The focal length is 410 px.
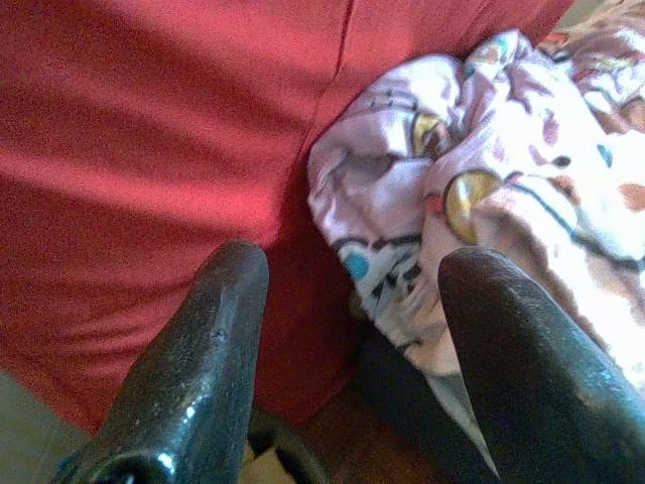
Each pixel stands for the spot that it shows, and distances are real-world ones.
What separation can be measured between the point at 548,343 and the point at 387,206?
1.098ft

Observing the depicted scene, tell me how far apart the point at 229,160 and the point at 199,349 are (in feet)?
0.820

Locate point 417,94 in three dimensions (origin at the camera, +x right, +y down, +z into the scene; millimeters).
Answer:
(98, -151, 407)

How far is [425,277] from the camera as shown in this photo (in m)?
0.379

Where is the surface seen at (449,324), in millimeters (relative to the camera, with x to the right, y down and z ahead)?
(32, 20, 100)

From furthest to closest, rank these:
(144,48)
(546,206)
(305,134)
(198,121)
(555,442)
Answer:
(305,134) > (546,206) > (198,121) > (144,48) > (555,442)

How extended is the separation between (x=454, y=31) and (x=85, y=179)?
0.418m

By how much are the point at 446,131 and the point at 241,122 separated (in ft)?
0.739

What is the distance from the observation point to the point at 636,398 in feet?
0.182

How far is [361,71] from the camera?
1.171 ft

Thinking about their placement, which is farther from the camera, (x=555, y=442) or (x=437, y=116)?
(x=437, y=116)

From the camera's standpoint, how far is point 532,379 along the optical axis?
0.208 ft

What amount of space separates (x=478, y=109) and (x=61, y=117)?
0.377 meters

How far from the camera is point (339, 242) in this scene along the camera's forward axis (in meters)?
0.393

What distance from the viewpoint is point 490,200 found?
0.318m

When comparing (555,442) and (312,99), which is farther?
(312,99)

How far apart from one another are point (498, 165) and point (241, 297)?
33.1 cm

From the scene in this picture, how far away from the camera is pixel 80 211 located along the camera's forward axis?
0.230m

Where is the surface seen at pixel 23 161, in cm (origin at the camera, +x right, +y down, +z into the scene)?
(-13.7, -3.8, 18.7)

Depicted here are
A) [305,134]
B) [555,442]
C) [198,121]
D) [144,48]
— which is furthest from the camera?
[305,134]

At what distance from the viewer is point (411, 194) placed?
15.30 inches

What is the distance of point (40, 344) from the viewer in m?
0.325
